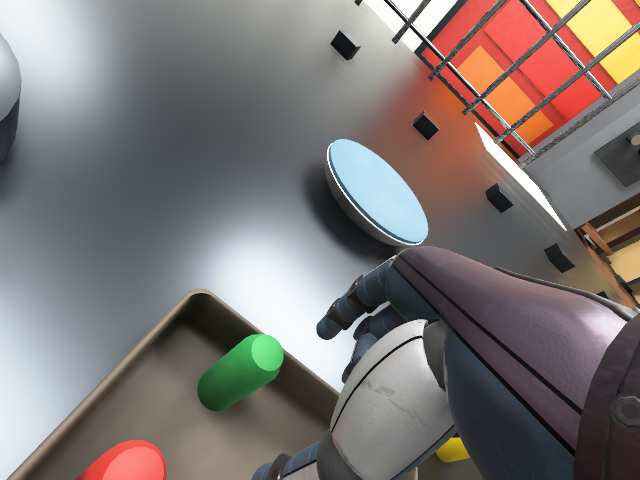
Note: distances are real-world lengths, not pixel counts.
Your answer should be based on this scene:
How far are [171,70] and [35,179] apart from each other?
0.648 ft

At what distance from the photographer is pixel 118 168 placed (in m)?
0.22

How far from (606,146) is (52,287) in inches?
118.85

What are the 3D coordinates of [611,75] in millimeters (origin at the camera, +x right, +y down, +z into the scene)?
(2680, -1513, 2991)

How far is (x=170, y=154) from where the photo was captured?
0.26 metres

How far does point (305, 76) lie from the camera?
56.7 centimetres

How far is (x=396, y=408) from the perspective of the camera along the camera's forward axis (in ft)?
0.23

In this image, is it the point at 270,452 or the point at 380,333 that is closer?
the point at 380,333

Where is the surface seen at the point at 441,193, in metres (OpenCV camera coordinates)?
(0.249, -0.095, 0.667)

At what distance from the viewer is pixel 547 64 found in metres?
3.08

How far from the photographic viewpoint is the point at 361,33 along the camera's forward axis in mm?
1302

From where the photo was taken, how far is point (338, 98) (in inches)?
24.04

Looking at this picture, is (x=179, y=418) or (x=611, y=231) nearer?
(x=179, y=418)

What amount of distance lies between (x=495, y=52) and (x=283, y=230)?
3.82 m

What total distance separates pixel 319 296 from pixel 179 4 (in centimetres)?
42.7

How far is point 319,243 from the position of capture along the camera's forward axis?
0.31m

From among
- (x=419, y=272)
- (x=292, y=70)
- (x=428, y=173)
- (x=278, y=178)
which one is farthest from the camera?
(x=428, y=173)

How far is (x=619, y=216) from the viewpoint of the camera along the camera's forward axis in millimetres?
2858

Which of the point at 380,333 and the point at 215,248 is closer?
the point at 380,333

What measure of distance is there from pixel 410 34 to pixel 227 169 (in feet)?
12.38

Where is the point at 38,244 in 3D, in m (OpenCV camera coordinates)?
(-0.141, 0.002, 0.162)

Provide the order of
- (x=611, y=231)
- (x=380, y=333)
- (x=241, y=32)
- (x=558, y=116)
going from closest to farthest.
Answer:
(x=380, y=333) → (x=241, y=32) → (x=611, y=231) → (x=558, y=116)

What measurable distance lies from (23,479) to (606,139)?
3.05 meters
